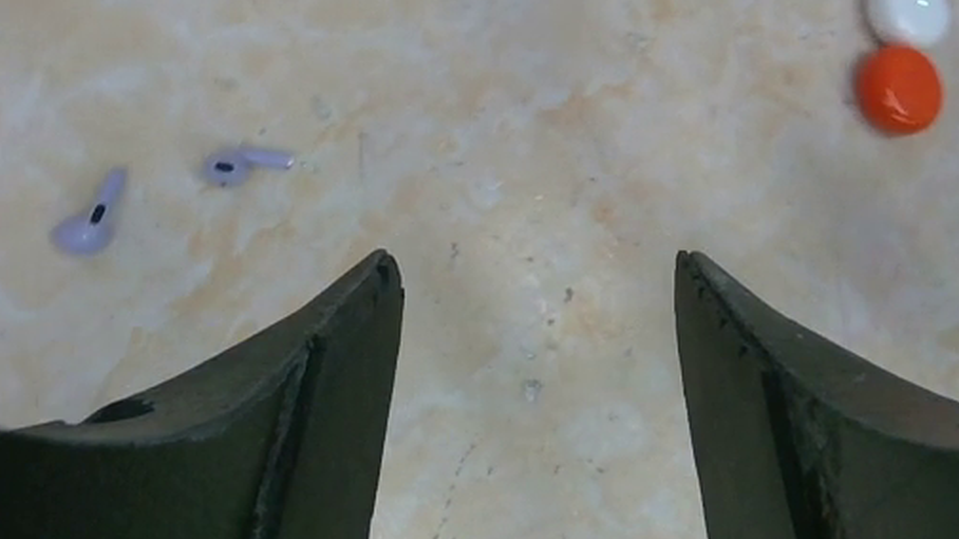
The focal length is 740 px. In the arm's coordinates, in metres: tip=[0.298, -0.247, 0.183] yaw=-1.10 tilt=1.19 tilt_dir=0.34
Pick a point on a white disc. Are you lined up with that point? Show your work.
White disc: pixel (906, 4)
Where the gripper would land if lowered straight down: (418, 337)
Gap right in the picture ≈ 0.256 m
Gap up in the picture ≈ 0.183 m
Picture right, in the arm's axes = (cos(yaw), sin(yaw)) = (cos(-1.10), sin(-1.10)) = (0.454, -0.891)
Picture up, in the arm's axes = (-sin(yaw), cos(yaw)) = (0.891, 0.454)
Move = gap right × picture right + gap up × picture up = 0.256 × (0.454, -0.891) + 0.183 × (0.891, 0.454) = (0.279, -0.145) m
New position = tip + move = (0.298, -0.247) + (0.279, -0.145) = (0.577, -0.392) m
Distance to move = √(0.279² + (-0.145)²) = 0.314 m
Lined up (within 0.02 m)? 0.314 ≥ 0.02, so no
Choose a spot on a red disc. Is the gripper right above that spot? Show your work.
Red disc: pixel (901, 90)
Where the gripper would land if lowered straight down: (418, 337)
Gap right in the picture ≈ 0.246 m
Gap up in the picture ≈ 0.132 m
Picture right, in the arm's axes = (cos(yaw), sin(yaw)) = (cos(-1.10), sin(-1.10)) = (0.454, -0.891)
Picture up, in the arm's axes = (-sin(yaw), cos(yaw)) = (0.891, 0.454)
Move = gap right × picture right + gap up × picture up = 0.246 × (0.454, -0.891) + 0.132 × (0.891, 0.454) = (0.229, -0.159) m
New position = tip + move = (0.298, -0.247) + (0.229, -0.159) = (0.527, -0.406) m
Distance to move = √(0.229² + (-0.159)²) = 0.279 m
Lined up (within 0.02 m)? 0.279 ≥ 0.02, so no
